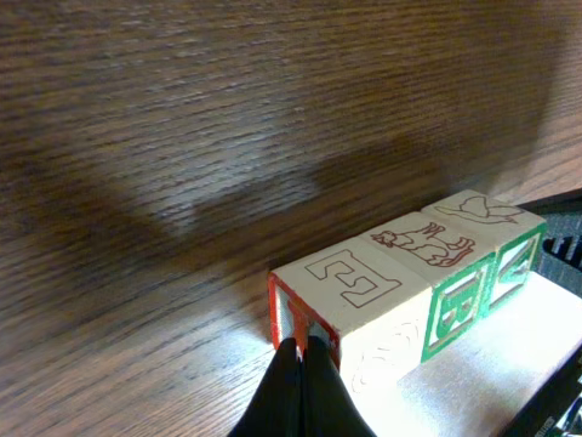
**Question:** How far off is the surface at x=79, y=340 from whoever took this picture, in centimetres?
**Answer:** 8.2

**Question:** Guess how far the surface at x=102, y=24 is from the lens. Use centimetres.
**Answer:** 6.4

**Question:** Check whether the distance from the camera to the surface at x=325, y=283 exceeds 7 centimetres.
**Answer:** Yes

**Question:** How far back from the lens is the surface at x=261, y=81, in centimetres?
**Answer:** 8.4

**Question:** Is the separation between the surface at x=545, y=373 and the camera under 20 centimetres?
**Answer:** No

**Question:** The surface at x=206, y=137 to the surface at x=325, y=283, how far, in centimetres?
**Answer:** 4.7

